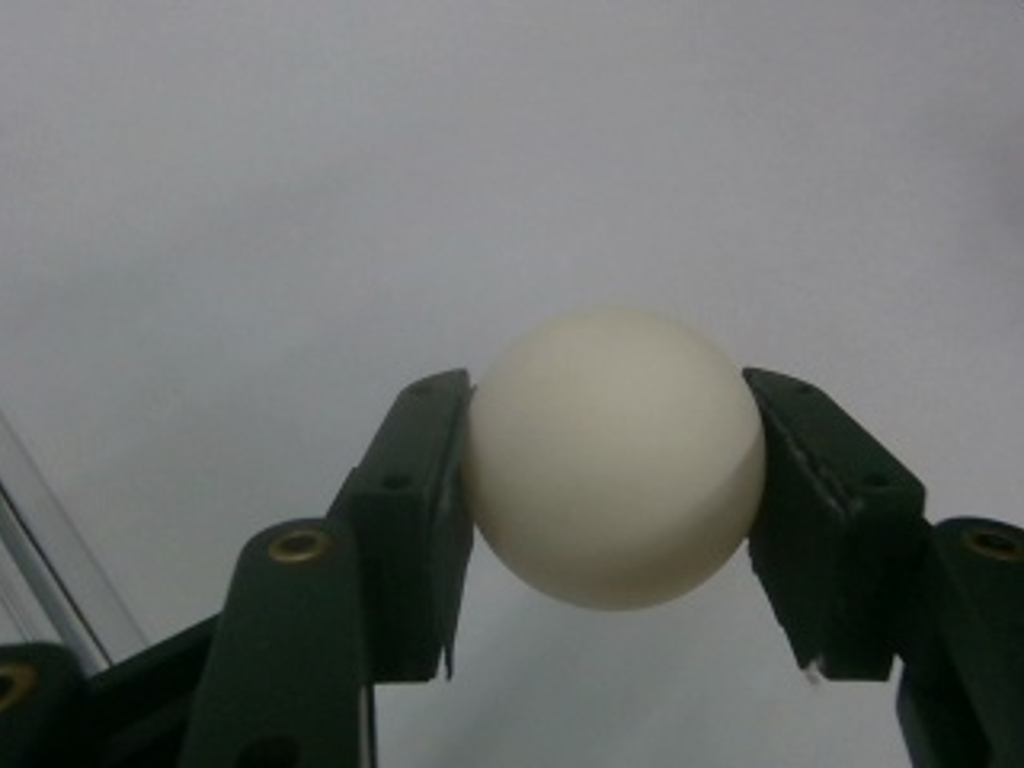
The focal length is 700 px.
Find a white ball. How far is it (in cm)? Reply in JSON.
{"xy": [616, 430], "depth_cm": 6.7}
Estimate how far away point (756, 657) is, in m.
0.193
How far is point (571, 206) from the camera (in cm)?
26.0
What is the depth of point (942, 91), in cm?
36.0
